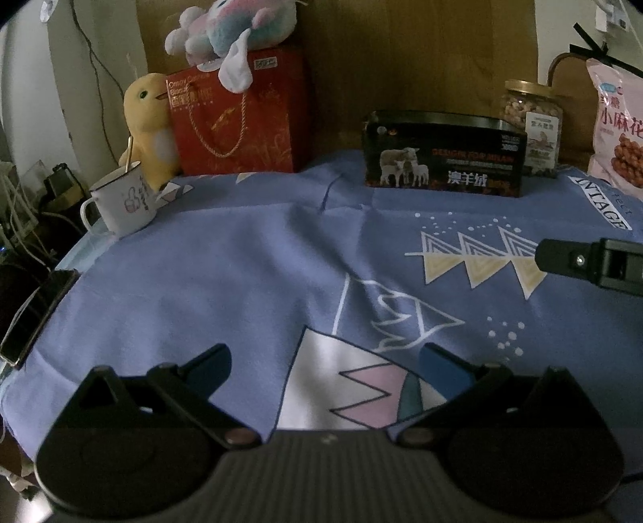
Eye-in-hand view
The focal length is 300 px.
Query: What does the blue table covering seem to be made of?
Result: Woven fabric
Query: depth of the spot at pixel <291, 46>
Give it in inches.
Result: 13.3
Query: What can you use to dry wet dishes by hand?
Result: A dish towel
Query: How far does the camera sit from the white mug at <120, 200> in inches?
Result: 12.2
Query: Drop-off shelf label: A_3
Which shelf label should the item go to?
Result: The item should go to shelf A_3.
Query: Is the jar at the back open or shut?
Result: The jar is shut with its lid on.
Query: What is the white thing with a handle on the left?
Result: It is a white mug with a small drawing on its side.
